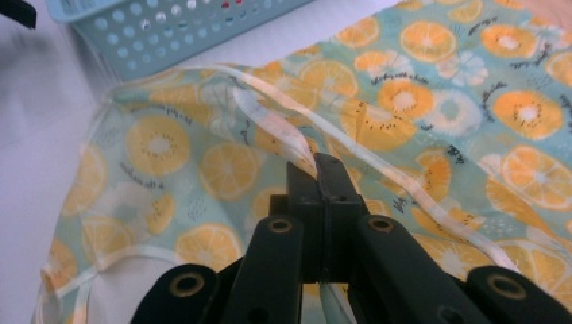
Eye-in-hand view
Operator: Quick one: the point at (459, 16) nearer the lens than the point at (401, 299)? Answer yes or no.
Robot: no
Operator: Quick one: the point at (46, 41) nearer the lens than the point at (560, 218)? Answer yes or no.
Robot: no
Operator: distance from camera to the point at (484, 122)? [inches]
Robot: 9.1 inches
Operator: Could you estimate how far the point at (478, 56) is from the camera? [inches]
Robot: 10.3 inches
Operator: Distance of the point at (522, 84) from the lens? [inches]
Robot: 9.6 inches
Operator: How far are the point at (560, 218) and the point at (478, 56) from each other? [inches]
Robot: 5.9 inches
